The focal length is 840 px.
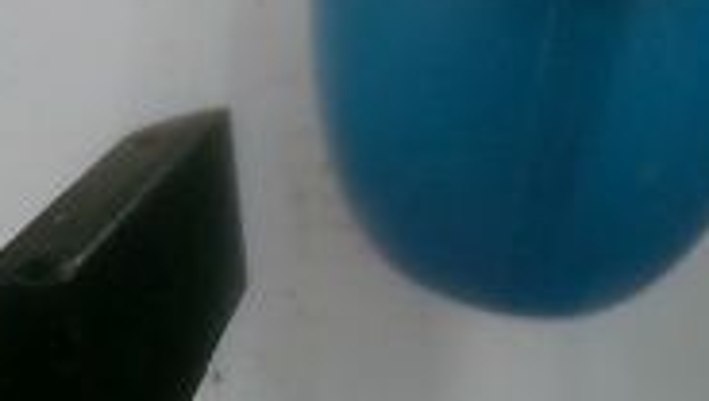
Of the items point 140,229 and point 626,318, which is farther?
point 626,318

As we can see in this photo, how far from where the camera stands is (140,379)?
0.272ft

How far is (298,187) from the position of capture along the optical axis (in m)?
0.323

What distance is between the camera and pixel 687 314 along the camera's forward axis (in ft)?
0.977

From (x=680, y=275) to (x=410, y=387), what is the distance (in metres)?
0.108

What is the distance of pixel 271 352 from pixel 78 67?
0.437 feet

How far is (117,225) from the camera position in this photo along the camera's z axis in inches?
3.09

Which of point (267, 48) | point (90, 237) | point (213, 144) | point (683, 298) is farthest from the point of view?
point (267, 48)

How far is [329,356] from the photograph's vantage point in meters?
0.322

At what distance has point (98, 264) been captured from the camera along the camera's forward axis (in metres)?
0.075

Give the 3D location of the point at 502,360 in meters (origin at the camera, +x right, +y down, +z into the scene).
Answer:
(0.055, 0.059, 0.310)

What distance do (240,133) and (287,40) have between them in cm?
3.9

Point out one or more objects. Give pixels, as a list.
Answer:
- bottle [576, 90]

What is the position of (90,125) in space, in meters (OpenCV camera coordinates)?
(-0.101, -0.030, 0.338)

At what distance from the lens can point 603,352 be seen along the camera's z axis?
0.303 m

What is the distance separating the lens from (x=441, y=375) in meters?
0.314

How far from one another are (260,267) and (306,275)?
0.71 inches

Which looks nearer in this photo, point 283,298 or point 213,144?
point 213,144
